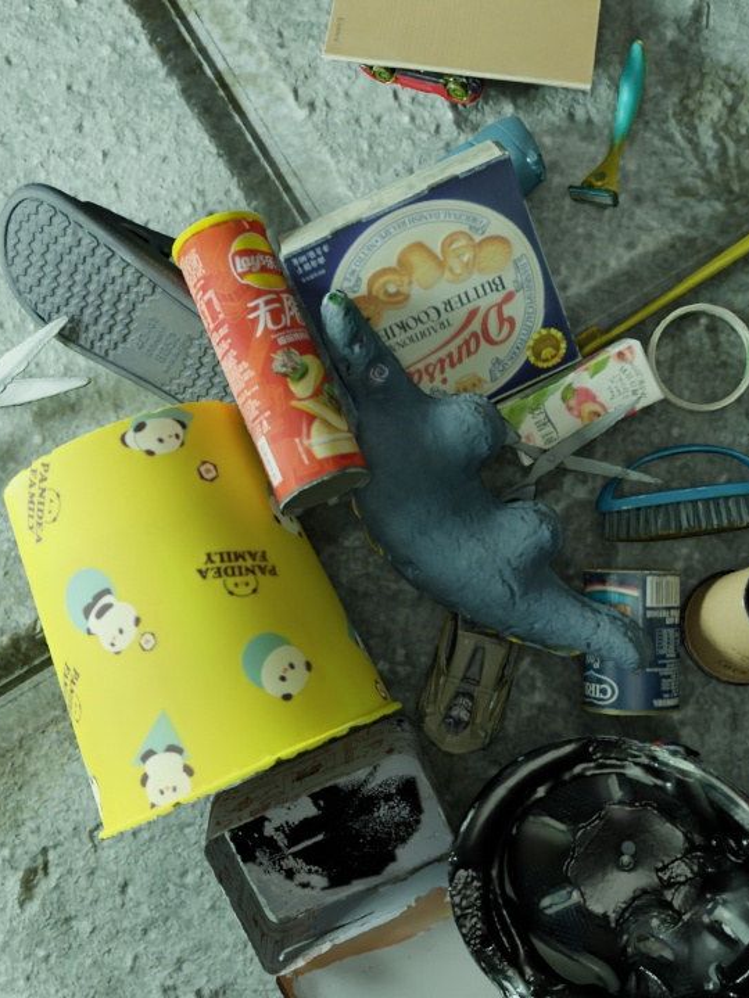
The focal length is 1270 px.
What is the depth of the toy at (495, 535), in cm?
94.6
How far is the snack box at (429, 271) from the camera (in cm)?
96.4
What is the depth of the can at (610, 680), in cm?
98.5
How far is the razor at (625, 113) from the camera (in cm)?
101.6
